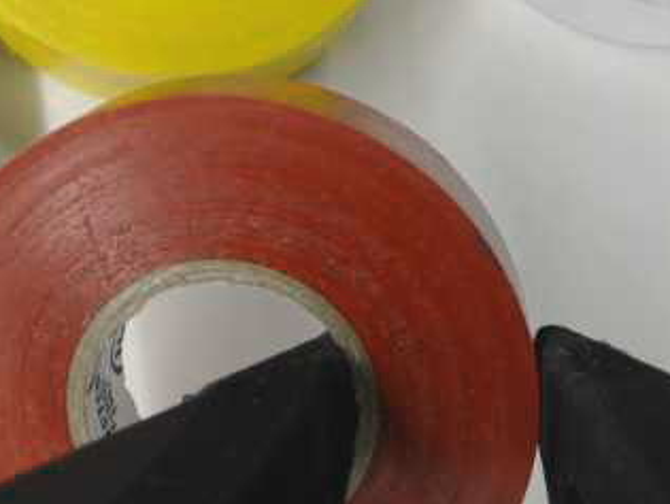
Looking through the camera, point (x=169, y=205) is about 15.3 cm away.
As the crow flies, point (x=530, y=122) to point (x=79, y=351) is 10.3 cm.
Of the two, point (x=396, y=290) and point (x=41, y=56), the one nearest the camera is point (x=396, y=290).
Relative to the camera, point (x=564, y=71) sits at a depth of 23.6 cm.
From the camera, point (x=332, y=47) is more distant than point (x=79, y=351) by 7.3 cm.
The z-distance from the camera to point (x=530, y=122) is 23.3 cm.
